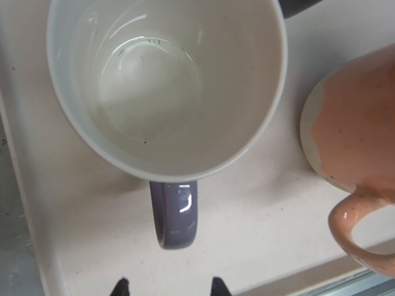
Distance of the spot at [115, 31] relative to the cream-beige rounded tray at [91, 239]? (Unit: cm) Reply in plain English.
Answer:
The estimated distance from the spot at [115, 31] to the cream-beige rounded tray at [91, 239] is 12.3 cm.
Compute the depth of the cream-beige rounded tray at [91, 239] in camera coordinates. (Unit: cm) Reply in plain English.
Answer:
The z-distance from the camera to the cream-beige rounded tray at [91, 239] is 16.3 cm.
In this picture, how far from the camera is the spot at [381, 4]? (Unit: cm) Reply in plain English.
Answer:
Measured from the camera, the spot at [381, 4] is 22.1 cm away.
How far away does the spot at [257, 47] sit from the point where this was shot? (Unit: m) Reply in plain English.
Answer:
Relative to the camera, the spot at [257, 47] sits at a depth of 0.109 m.
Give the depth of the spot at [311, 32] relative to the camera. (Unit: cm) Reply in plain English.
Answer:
The spot at [311, 32] lies at roughly 20.5 cm from the camera.
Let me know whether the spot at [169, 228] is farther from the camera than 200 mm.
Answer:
No
